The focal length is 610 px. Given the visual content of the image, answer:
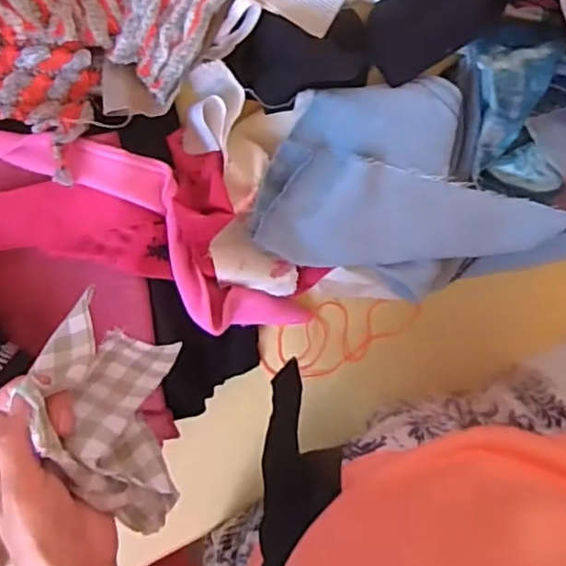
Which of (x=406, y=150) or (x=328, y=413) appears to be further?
(x=328, y=413)

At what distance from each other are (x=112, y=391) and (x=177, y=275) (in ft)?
0.400

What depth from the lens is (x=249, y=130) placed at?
1.710ft

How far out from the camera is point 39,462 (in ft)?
1.124

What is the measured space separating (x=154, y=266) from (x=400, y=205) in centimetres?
20.1

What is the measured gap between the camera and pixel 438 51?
18.40 inches

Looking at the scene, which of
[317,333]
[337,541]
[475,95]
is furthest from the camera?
[317,333]

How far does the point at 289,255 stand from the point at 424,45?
0.644ft

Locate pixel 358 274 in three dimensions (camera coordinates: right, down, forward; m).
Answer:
(0.063, -0.011, 0.546)

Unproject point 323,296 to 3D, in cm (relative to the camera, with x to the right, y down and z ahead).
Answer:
(3.5, 0.8, 57.9)

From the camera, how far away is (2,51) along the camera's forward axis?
40.0cm

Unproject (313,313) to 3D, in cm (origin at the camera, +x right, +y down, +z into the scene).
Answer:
(2.6, 2.4, 58.0)

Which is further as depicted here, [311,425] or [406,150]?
[311,425]

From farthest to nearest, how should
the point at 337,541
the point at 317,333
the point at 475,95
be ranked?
1. the point at 317,333
2. the point at 475,95
3. the point at 337,541

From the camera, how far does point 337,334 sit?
0.586 metres

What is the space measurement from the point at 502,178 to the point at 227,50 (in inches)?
9.87

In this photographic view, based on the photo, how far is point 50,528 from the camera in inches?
13.61

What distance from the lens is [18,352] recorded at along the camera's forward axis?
1.596ft

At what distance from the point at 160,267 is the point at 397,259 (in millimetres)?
189

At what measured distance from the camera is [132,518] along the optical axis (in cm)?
40.0

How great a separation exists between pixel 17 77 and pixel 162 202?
14.5 cm

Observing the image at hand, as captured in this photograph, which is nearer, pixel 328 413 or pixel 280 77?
pixel 280 77

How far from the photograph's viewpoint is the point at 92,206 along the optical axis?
1.512 ft
